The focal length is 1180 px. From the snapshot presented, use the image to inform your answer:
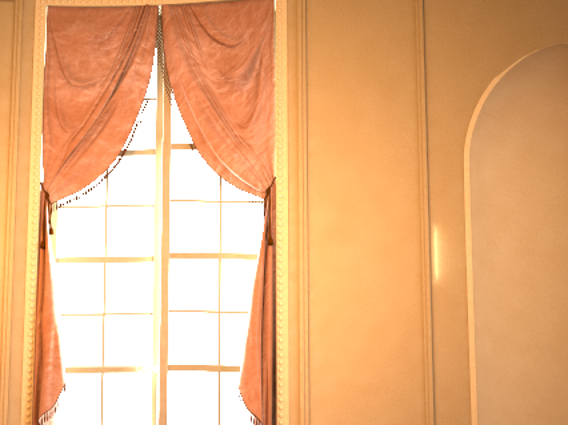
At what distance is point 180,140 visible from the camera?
6646mm

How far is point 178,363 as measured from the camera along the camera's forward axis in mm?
6363

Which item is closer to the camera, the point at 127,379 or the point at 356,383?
the point at 356,383

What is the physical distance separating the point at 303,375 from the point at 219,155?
4.21ft

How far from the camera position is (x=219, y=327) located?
21.1 ft

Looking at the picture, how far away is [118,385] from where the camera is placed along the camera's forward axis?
6451 mm

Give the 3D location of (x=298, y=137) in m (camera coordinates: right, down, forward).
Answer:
(0.07, -0.40, 6.41)

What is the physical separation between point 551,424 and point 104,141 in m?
2.78

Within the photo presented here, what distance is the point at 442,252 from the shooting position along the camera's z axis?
596 centimetres

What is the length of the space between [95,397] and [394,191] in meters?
1.98

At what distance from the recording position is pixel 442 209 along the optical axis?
6004 millimetres

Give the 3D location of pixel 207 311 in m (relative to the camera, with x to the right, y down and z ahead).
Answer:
(-0.42, 0.54, 6.44)

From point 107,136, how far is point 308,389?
1789 mm

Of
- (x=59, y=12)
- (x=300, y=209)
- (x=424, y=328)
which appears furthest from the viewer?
(x=59, y=12)

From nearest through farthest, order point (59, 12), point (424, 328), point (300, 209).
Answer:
point (424, 328), point (300, 209), point (59, 12)

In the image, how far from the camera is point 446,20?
20.3 feet

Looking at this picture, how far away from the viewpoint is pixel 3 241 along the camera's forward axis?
250 inches

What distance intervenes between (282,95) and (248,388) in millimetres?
1604

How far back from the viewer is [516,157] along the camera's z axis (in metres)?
6.15

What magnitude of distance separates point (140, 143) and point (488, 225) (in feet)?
6.69

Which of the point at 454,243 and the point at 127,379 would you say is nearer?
the point at 454,243

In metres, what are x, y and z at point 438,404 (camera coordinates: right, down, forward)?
(0.75, 0.94, 5.81)

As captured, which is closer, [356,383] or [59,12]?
[356,383]
